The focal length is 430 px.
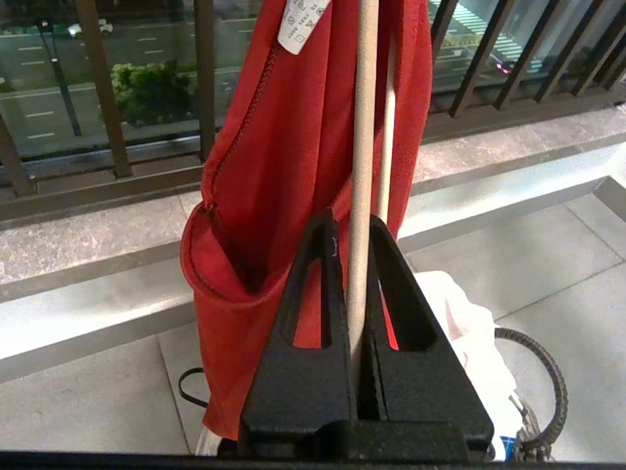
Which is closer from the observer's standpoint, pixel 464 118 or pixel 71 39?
pixel 71 39

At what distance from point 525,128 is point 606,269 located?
1.525 feet

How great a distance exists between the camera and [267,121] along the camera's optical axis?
0.185 m

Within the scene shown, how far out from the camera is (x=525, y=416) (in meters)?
0.480

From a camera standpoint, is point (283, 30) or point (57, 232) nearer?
point (283, 30)

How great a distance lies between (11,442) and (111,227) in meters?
0.404

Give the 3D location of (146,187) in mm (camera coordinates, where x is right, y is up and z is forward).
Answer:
(-257, 74, 643)

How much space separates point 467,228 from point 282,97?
3.418 feet

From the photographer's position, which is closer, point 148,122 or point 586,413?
point 148,122

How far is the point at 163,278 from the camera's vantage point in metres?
0.732

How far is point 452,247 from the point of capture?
1.106m

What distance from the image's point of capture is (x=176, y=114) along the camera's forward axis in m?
0.652

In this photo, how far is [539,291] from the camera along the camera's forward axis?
1.048 metres

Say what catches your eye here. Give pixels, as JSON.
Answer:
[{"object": "red shirt", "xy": [280, 162]}, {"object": "hanger", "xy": [362, 130]}]

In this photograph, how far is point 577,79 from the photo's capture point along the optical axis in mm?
1079

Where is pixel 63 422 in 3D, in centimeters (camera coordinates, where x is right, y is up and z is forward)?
(-42.7, -32.1, 69.9)

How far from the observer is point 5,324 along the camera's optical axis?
2.109 feet

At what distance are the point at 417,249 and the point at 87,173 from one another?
2.507 feet
